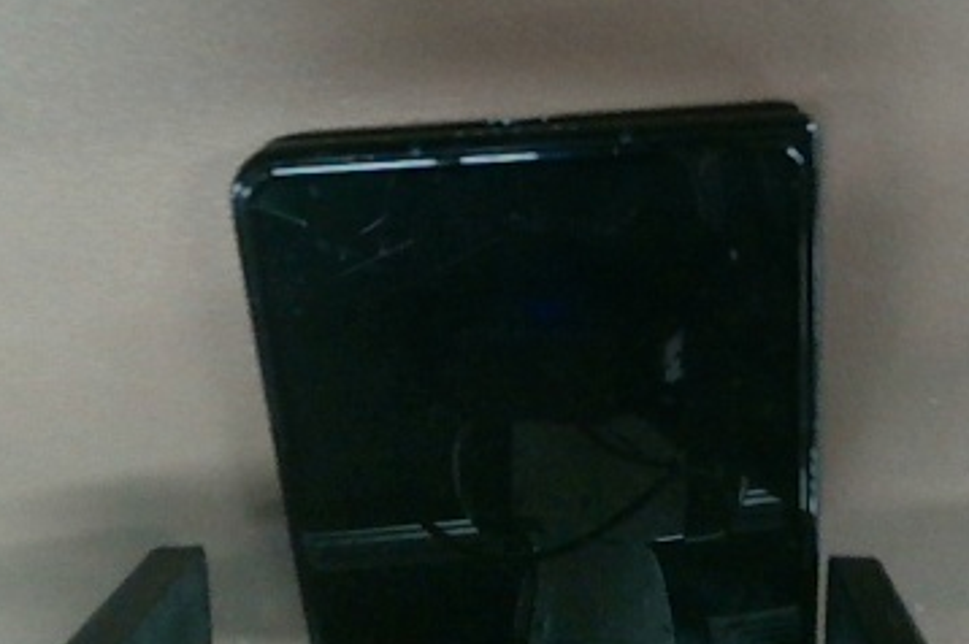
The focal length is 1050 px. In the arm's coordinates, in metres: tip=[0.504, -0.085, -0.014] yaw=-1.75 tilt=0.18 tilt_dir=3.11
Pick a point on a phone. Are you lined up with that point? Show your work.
Phone: pixel (539, 331)
Going straight down, the gripper lands at: (527, 580)
Error right in the picture ~ 0.004 m
Error up in the picture ~ 0.052 m
Picture right, in the arm's axes = (cos(yaw), sin(yaw)) = (cos(-1.75), sin(-1.75)) = (-0.178, -0.984)
Picture up, in the arm's axes = (-sin(yaw), cos(yaw)) = (0.984, -0.178)
Move = error right * picture right + error up * picture up = 0.004 * (-0.178, -0.984) + 0.052 * (0.984, -0.178) = (0.050, -0.013) m
Goal = tip + move = (0.504, -0.085) + (0.050, -0.013) = (0.554, -0.098) m
Distance to move = sqrt(0.050**2 + (-0.013)**2) = 0.052 m
Lined up (within 0.02 m)? 0.052 >= 0.02, so no
